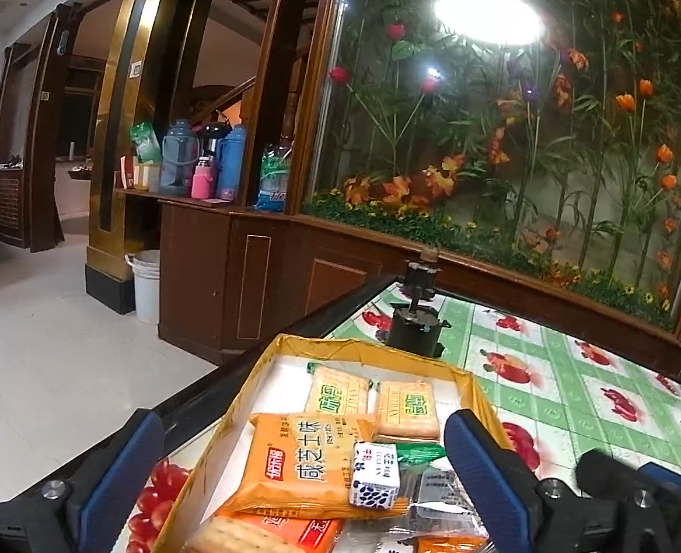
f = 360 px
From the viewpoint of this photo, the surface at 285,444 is 0.17 metres away.
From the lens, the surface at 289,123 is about 1.60 metres away.
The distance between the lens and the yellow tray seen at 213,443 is 0.17 metres.
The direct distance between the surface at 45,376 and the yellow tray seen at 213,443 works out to 1.57 metres.
